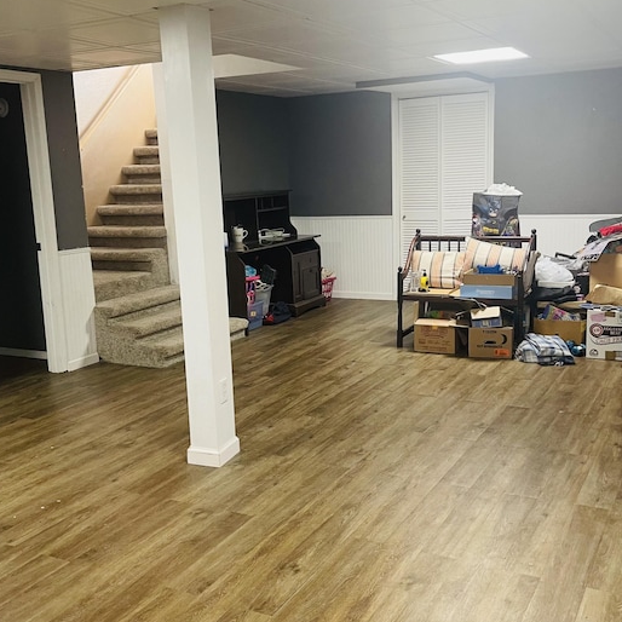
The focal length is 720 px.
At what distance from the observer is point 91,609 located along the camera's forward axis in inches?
103

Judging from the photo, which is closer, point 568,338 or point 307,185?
point 568,338

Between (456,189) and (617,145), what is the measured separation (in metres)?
1.68

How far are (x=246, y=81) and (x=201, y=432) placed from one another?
4105mm

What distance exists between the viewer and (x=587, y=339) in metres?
5.52

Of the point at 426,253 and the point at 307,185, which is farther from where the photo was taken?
the point at 307,185

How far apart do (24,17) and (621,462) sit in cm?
372

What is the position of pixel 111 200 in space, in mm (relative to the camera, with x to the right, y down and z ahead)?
(-2028, -1129, 7280)

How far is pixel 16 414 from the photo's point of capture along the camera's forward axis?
4.77 m

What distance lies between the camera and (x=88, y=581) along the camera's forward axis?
9.17ft

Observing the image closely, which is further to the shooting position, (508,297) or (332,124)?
(332,124)

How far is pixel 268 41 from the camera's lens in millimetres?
4460

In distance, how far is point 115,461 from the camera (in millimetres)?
3924

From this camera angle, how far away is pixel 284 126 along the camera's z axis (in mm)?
8436

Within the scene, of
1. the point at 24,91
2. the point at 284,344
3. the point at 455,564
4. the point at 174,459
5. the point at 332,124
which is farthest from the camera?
the point at 332,124

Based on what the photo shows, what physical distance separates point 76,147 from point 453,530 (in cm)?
433

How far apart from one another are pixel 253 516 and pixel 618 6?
324 cm

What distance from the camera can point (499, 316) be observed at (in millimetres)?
5555

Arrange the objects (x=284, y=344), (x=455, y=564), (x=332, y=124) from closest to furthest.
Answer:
(x=455, y=564) → (x=284, y=344) → (x=332, y=124)

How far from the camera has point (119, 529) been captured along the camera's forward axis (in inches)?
126

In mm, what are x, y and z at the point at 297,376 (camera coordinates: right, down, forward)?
(-104, 493, 5383)

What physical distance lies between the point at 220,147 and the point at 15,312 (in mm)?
2611

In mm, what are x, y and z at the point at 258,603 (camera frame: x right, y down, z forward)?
(-190, 1052, 2614)
